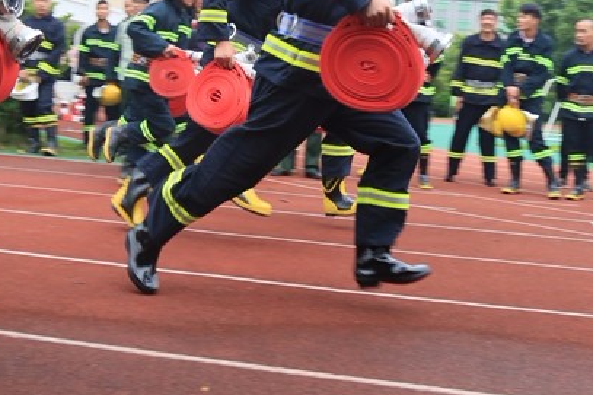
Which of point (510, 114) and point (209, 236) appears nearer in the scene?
point (209, 236)

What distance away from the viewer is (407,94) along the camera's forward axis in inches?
199

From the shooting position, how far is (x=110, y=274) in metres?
5.85

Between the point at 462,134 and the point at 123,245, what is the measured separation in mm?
8710

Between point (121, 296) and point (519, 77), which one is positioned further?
point (519, 77)

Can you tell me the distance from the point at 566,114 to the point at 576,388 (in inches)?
394

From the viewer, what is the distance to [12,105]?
14767 mm

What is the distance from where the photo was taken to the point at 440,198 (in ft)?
40.4

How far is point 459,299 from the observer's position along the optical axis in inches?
233

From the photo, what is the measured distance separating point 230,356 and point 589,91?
1022cm

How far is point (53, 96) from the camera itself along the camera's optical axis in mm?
14990

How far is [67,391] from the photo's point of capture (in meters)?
3.70

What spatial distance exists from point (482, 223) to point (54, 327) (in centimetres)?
599

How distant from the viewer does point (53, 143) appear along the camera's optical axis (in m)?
15.0

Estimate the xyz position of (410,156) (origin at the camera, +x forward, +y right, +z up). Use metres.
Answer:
(5.35, 0.54, 0.20)

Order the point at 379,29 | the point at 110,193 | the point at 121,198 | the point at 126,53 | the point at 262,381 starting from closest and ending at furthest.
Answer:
the point at 262,381 → the point at 379,29 → the point at 121,198 → the point at 110,193 → the point at 126,53

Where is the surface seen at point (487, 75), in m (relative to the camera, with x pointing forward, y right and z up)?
(14.30, 2.45, 1.57)

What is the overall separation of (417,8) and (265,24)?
153 centimetres

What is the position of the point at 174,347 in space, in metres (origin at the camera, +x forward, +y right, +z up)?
(4.36, -0.46, -0.56)

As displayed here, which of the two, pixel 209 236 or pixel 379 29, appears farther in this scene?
pixel 209 236

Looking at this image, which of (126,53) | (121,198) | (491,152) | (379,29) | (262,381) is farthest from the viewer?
(491,152)

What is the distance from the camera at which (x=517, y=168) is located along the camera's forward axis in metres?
14.3

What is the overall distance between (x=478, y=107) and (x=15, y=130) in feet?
20.2
